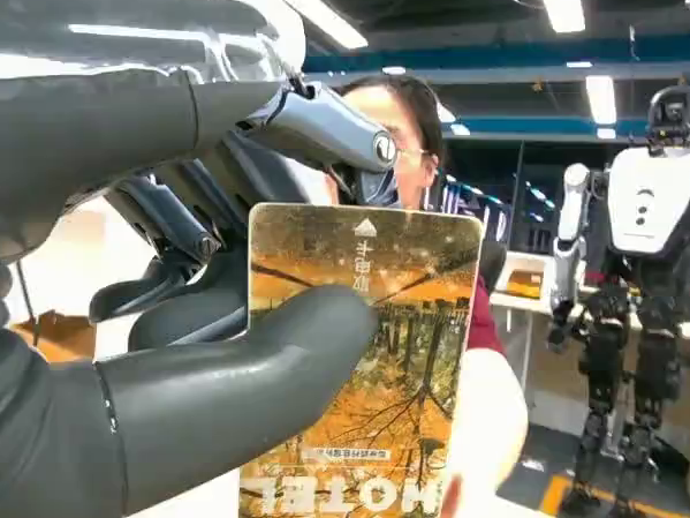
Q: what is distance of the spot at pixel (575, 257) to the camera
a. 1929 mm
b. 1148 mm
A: a.
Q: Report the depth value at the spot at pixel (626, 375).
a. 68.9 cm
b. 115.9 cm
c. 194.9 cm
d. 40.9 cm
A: c.
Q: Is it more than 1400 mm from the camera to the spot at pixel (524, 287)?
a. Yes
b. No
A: a.
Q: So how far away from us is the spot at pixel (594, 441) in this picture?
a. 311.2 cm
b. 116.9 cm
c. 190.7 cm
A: c.
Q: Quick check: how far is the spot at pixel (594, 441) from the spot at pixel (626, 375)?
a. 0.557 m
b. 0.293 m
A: b.
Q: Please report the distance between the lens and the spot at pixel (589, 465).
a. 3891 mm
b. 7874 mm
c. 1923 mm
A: c.
